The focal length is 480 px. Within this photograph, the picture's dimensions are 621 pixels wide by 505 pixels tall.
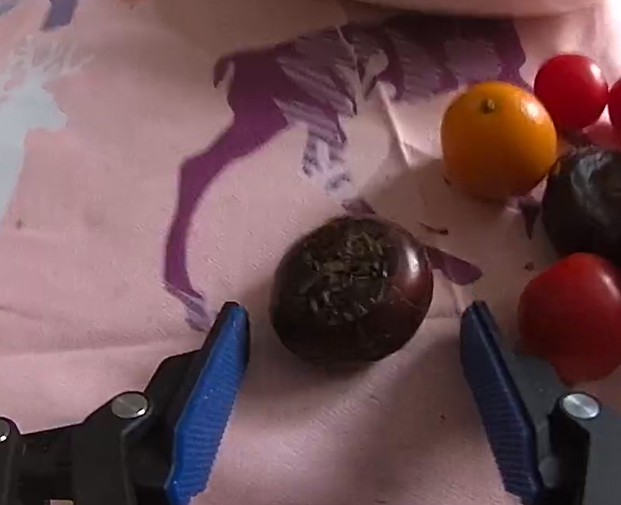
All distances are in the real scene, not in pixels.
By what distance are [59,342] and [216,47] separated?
0.144 m

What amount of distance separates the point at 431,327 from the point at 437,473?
0.041 m

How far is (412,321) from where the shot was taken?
0.372ft

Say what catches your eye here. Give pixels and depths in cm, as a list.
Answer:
- dark fruit [350,300]: 11.2 cm

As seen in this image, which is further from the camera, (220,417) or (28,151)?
(28,151)

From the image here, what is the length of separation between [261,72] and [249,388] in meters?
0.129

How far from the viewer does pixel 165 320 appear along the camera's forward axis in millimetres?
139

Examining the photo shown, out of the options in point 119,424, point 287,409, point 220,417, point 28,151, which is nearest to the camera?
point 119,424

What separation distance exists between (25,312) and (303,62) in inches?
5.76

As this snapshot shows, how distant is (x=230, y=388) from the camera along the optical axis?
109 mm

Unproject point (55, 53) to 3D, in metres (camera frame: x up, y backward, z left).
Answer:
(0.104, -0.222, 0.143)

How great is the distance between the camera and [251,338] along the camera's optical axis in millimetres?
132

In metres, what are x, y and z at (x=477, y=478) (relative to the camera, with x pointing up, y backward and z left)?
(-0.057, -0.105, -0.040)

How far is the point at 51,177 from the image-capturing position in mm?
174

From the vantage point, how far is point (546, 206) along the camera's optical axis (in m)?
0.128

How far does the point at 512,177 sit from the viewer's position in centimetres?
12.8

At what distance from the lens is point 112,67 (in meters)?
0.206
